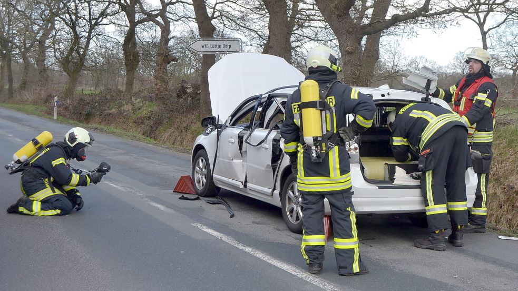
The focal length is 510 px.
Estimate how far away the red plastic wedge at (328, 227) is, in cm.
579.7
